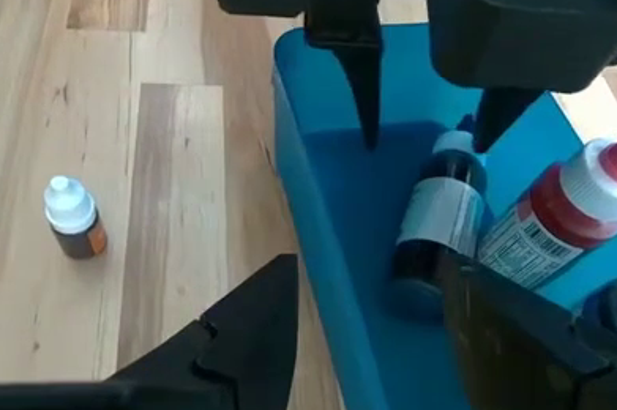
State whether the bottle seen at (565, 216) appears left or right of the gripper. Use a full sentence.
Horizontally, the bottle seen at (565, 216) is offset from the gripper to the right.

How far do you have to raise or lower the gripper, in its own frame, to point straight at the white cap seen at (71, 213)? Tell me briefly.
Move the gripper 2.2 centimetres down.

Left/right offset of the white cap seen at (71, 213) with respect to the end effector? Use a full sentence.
Measured sideways from the fingers, the position of the white cap seen at (71, 213) is 10.8 centimetres left.

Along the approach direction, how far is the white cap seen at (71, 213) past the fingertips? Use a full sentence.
Only counting the approach direction, the white cap seen at (71, 213) is forward of the fingertip plane by 8.2 centimetres.

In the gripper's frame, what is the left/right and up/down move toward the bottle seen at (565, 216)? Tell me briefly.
Go 7.7 centimetres right and 2.1 centimetres down.

